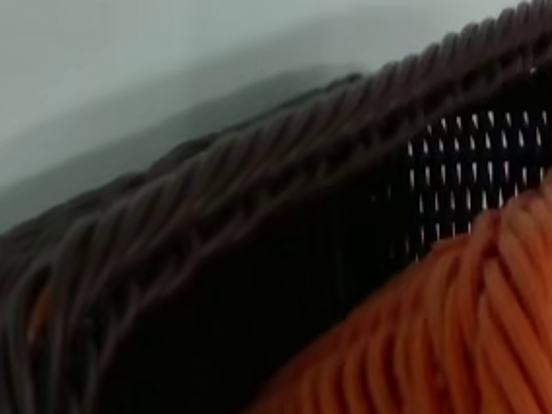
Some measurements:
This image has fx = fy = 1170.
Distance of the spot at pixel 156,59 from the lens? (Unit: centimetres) The spot at pixel 156,59 sits about 33.0 centimetres away.
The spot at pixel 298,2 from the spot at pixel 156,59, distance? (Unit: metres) I get 0.072 metres.
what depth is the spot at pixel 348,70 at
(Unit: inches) Estimated at 16.4 inches.
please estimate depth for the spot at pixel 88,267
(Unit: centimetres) I'd say 19.3 centimetres.
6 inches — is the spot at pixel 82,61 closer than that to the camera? nope
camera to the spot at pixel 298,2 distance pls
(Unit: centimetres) Roughly 38.4 centimetres from the viewpoint.
